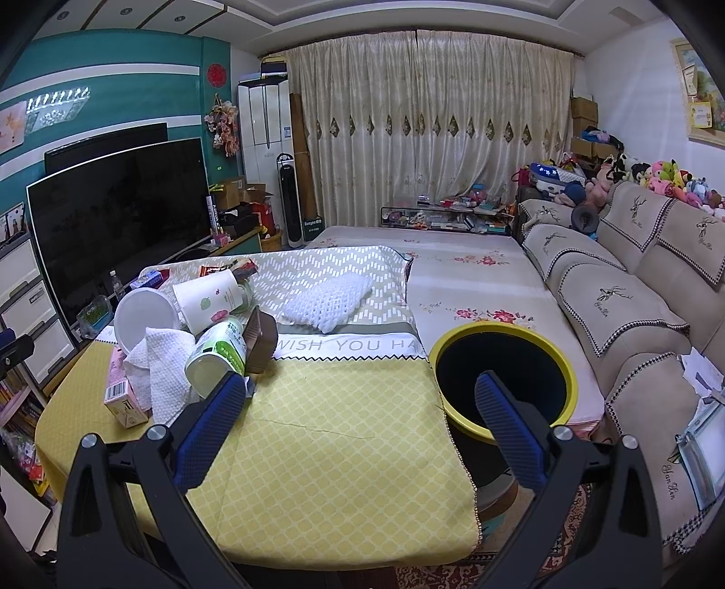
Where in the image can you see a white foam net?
[328,297]

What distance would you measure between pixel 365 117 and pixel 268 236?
1.560m

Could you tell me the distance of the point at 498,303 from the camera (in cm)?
133.5

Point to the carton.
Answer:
(120, 399)

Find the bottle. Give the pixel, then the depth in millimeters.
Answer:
[217,357], 222 millimeters

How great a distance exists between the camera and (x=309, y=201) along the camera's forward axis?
2819 mm

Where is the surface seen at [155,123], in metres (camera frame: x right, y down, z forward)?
(-1.557, -1.325, 1.382)

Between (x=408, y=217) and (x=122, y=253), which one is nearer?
(x=122, y=253)

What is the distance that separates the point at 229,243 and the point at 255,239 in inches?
13.94

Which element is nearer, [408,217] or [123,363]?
[123,363]

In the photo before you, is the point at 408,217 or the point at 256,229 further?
the point at 408,217

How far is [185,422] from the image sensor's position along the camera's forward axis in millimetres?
70

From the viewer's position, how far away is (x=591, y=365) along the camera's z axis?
0.836 meters

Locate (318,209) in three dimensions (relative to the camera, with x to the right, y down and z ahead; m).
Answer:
(-0.458, -0.972, 2.985)

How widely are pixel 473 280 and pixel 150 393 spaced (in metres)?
1.629

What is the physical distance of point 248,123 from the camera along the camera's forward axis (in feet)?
6.939

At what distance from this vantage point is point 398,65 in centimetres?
202.9

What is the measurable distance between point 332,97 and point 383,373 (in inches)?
117.76

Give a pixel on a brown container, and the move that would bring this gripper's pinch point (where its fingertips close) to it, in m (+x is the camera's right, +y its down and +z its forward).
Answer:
(263, 338), offset (-0.103, 0.007, 0.152)

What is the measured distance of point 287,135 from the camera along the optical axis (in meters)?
2.322

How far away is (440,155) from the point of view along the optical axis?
2.488 m
